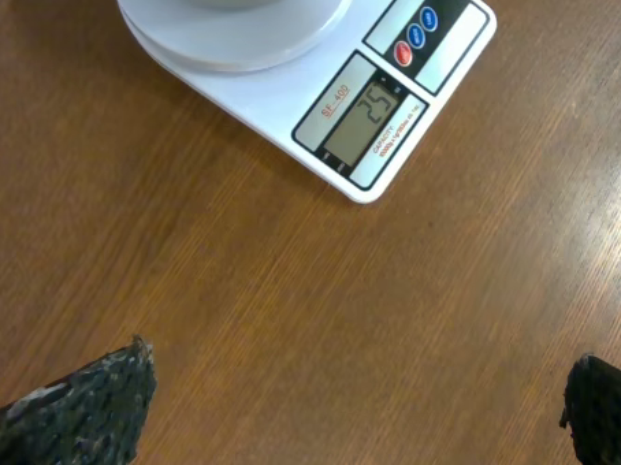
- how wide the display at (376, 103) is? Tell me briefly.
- To fit around the display at (376, 103), the fingers should spread 2.0 cm.
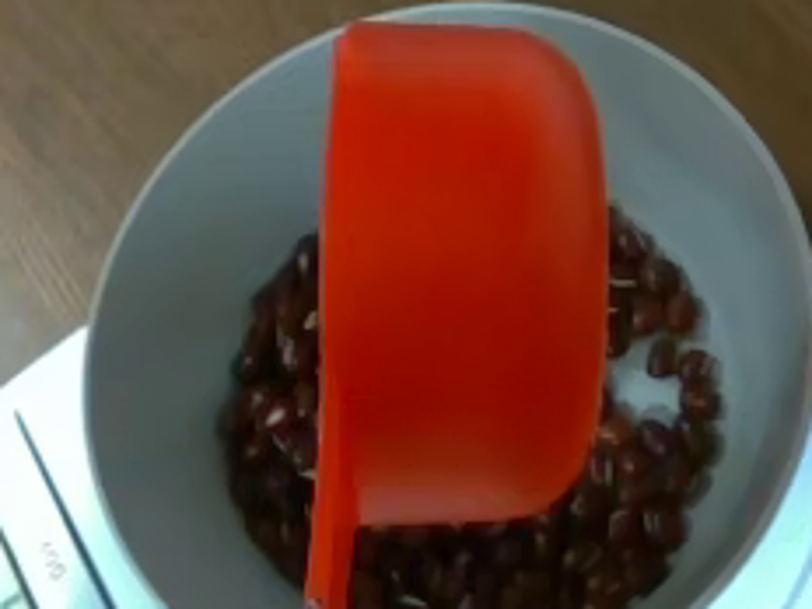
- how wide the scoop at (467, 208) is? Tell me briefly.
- To fit around the scoop at (467, 208), the fingers should spread 2.7 cm.
